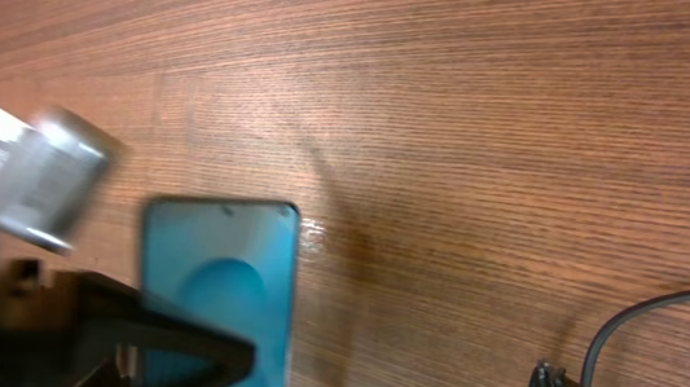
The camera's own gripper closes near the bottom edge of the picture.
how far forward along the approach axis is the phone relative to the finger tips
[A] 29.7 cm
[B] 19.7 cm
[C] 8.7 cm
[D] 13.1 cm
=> [C]
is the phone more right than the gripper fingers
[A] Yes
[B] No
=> [B]
